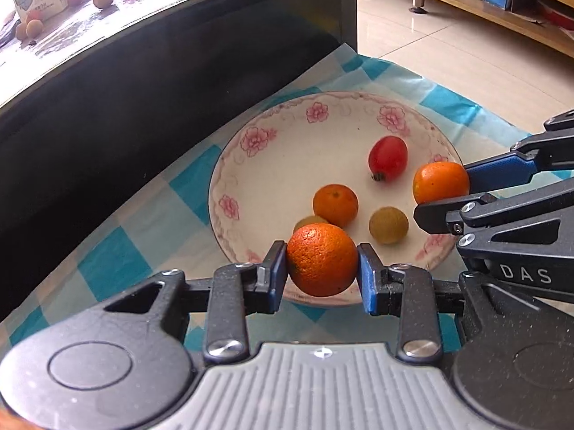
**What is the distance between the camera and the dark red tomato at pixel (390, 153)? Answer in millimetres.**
around 239 mm

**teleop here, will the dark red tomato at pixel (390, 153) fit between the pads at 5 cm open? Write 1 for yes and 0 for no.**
1

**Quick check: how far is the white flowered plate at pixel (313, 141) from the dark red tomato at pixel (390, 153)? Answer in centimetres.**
around 7.0 cm

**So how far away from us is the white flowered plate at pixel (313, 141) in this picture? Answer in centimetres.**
around 27.8 cm

